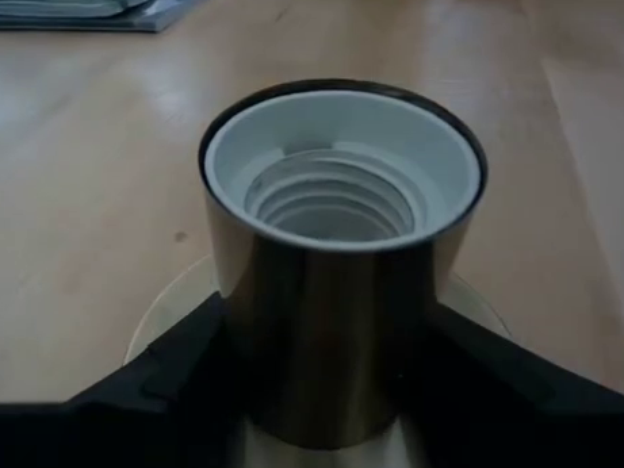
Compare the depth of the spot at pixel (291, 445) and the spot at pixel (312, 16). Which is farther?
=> the spot at pixel (312, 16)
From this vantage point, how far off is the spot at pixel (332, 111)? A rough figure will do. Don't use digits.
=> nine centimetres
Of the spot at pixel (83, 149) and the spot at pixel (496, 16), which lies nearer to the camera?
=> the spot at pixel (83, 149)
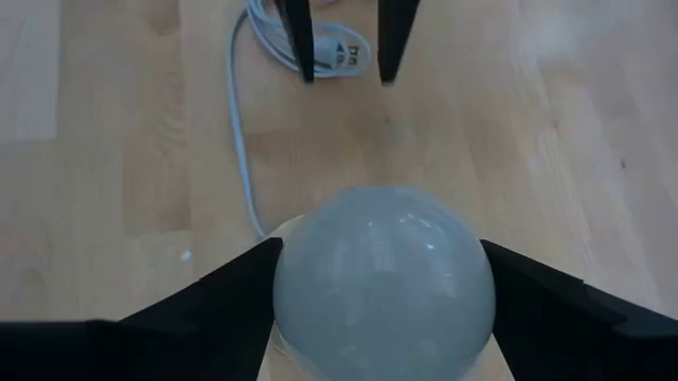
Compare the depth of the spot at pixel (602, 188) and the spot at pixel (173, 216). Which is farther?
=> the spot at pixel (602, 188)
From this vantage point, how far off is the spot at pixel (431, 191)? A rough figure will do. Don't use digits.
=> twenty-six centimetres
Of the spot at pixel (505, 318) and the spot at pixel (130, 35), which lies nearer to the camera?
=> the spot at pixel (505, 318)
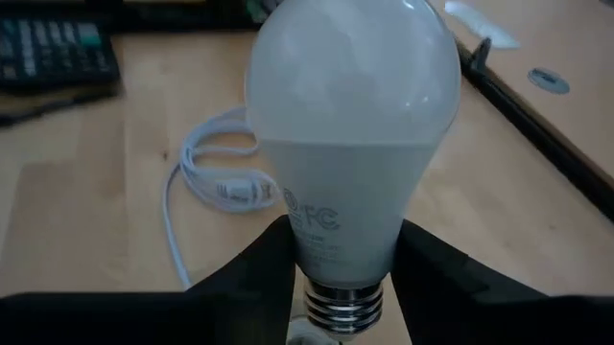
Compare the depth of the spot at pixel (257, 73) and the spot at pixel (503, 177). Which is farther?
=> the spot at pixel (503, 177)
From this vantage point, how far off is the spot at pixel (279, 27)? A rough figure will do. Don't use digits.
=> seven centimetres
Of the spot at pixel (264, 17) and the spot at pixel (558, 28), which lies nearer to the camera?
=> the spot at pixel (264, 17)
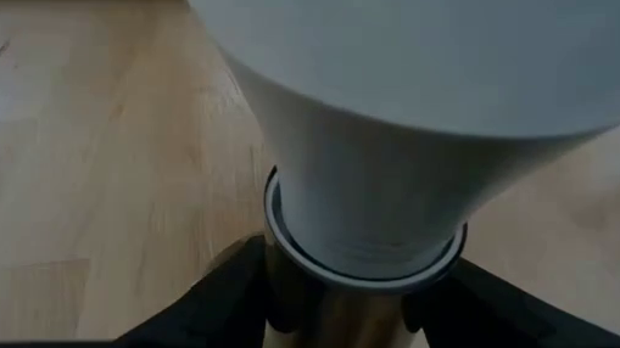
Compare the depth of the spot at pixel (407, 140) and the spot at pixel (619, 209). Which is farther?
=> the spot at pixel (619, 209)
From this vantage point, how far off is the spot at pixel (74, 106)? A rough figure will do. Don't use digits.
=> twenty-one centimetres
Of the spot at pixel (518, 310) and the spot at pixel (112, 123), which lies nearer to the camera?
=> the spot at pixel (518, 310)
